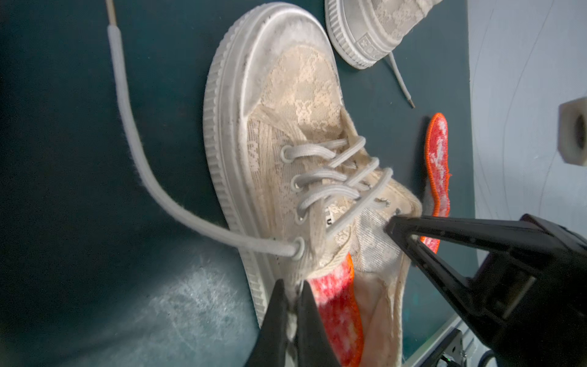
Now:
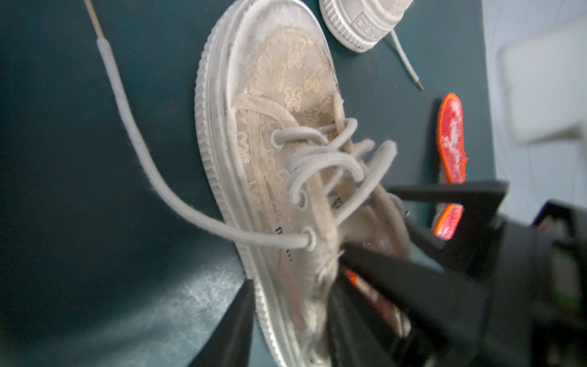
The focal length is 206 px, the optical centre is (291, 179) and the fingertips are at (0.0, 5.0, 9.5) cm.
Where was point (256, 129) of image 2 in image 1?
[266, 141]
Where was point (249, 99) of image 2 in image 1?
[263, 110]
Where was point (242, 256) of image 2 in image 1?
[244, 259]
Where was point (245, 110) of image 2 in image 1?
[258, 121]
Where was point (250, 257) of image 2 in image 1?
[254, 260]
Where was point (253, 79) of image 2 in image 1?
[267, 91]
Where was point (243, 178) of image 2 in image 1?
[251, 186]
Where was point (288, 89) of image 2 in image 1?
[299, 101]
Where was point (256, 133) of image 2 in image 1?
[266, 145]
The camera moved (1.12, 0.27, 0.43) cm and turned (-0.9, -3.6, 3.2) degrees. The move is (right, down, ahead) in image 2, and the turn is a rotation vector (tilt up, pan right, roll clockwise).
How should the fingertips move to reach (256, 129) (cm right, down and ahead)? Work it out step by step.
Same point in image 1: (266, 141)
Lens distortion: small
With the camera's turn undone = (266, 141) rotated by (0.9, 3.6, -3.2) degrees = (277, 139)
Shift in x = 277 - 256 = 21 px
Pixels from centre = 277 - 291 = -14 px
Depth = (focal length · move right - pixels from centre · move ahead) / shift = (206 · 1.12 - (-14) · 0.43) / 21 = (230.72 - (-6.02)) / 21 = 236.74 / 21 = 11.3 cm
Right of the camera = (x - centre x) · depth / focal length = (256 - 291) · 11.3 / 206 = -1.9 cm
Down from the camera = (y - centre y) · depth / focal length = (129 - 179) · 11.3 / 206 = -2.7 cm
Offset = (right, down, depth) - fingertips = (-1.9, -2.7, 11.3) - (0.0, 5.0, 9.5) = (-1.9, -7.7, 1.8) cm
Would closing now pinch that exact spot? no
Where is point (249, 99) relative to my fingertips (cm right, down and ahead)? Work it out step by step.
Same point in image 1: (263, 110)
Lens distortion: small
With the camera's turn undone = (263, 110) rotated by (0.9, 3.6, -3.2) degrees = (272, 108)
Shift in x = 272 - 249 = 23 px
Pixels from centre = 272 - 291 = -19 px
Depth = (focal length · move right - pixels from centre · move ahead) / shift = (206 · 1.12 - (-19) · 0.43) / 23 = (230.72 - (-8.17)) / 23 = 238.89 / 23 = 10.4 cm
Right of the camera ≈ -2.1 cm
Down from the camera ≈ -3.8 cm
Offset = (right, down, depth) - fingertips = (-2.1, -3.8, 10.4) - (0.0, 5.0, 9.5) = (-2.1, -8.8, 0.9) cm
Would closing now pinch that exact spot? no
